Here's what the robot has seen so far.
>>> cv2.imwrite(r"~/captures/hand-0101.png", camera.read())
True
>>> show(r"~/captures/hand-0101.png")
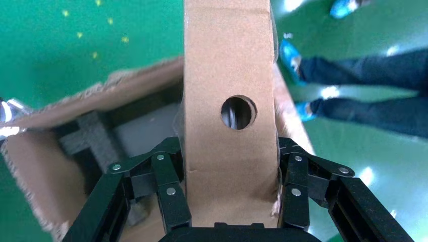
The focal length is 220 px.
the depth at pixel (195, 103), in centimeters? 11.2 centimeters.
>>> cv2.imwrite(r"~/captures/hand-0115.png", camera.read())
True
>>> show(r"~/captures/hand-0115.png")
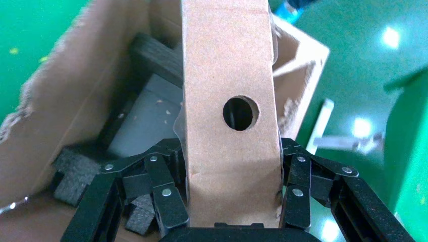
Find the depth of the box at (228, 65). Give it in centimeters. 11.7 centimeters.
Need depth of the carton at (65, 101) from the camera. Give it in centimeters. 33.2 centimeters.
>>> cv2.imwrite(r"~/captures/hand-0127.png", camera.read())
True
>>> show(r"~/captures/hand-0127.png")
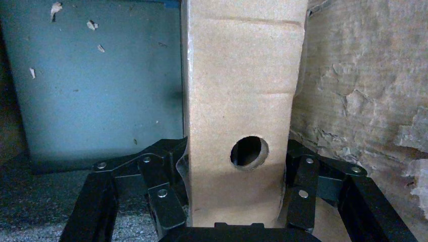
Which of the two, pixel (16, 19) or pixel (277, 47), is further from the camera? Pixel (16, 19).
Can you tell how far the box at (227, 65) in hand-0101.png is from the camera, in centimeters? 11.5 centimeters.
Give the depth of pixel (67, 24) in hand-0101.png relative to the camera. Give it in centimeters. 49.9 centimeters.
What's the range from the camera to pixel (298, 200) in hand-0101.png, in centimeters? 8.7 centimeters.
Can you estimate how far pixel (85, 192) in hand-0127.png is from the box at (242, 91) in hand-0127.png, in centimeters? 8.1 centimeters.
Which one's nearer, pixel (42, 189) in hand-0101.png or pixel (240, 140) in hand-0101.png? Pixel (240, 140) in hand-0101.png.
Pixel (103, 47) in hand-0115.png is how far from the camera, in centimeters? 35.5 centimeters.
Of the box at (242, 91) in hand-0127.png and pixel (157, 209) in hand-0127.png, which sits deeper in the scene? The box at (242, 91) in hand-0127.png.
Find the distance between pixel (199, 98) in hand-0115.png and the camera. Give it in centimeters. 11.4 centimeters.
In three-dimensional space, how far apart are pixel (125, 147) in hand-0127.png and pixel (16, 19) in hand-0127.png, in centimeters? 15.9 centimeters.
